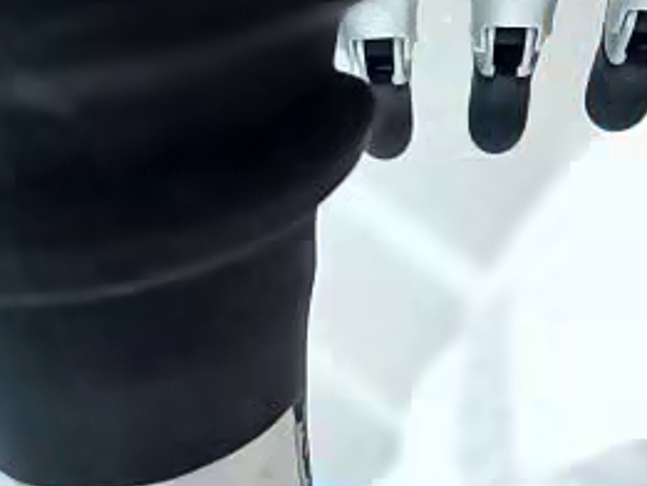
the depth at point [492, 55]? Answer in centimeters.
18.1cm, roughly.
between point [266, 105] and point [628, 73] which is further from camera
That would be point [628, 73].
Where along the depth axis is point [611, 50], counting from the camera? Answer in centimeters.
Somewhere near 16.2cm.
How far off is point [259, 256] from whoever took this picture? Answer in centimeters.
I'd estimate 6.8cm.
